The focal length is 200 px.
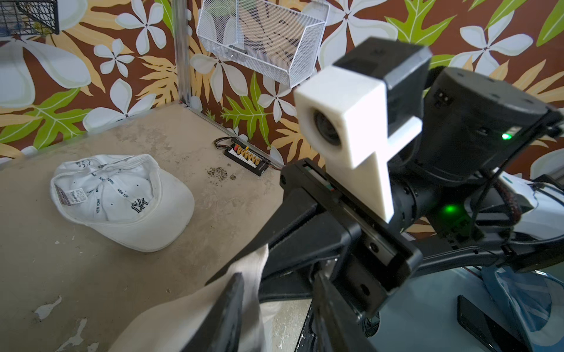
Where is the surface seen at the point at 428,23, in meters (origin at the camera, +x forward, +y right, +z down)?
(0.377, 0.284, -0.269)

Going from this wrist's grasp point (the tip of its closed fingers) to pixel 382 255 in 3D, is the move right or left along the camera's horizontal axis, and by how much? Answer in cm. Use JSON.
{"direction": "right", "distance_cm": 5.8}

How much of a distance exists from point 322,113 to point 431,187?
14.5cm

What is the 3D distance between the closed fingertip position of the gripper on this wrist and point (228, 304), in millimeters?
30

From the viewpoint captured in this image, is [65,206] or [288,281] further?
[65,206]

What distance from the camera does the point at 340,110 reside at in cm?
6.6

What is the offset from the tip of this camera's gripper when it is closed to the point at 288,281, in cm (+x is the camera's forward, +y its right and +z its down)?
(3.7, 0.5, 1.7)

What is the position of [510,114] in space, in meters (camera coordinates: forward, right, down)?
(0.107, 0.125, -0.030)

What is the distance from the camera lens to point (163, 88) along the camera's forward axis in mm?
725

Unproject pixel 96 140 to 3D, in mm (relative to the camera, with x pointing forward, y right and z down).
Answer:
(542, -505, -83)

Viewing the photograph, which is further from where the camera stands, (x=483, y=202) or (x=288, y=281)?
(x=483, y=202)

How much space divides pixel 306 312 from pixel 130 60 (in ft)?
2.586

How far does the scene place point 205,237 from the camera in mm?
450

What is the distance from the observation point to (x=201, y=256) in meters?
0.421

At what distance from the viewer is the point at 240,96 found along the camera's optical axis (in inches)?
27.31

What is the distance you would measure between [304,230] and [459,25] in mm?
488

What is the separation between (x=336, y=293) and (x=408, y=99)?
0.079 metres

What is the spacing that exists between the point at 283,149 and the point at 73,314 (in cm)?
60.9

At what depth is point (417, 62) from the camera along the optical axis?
0.072 metres

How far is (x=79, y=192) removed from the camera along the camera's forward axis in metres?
0.408

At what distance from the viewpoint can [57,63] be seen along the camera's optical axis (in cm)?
45.4

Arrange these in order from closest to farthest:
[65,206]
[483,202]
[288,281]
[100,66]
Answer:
[288,281]
[483,202]
[65,206]
[100,66]

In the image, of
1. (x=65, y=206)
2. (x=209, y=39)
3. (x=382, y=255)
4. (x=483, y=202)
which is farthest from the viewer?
(x=209, y=39)

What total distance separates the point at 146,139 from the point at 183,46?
33.6 centimetres

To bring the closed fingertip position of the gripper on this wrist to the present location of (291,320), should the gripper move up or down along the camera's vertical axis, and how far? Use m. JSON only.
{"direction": "down", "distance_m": 0.224}

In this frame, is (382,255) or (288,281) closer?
(382,255)

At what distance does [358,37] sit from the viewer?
1.450ft
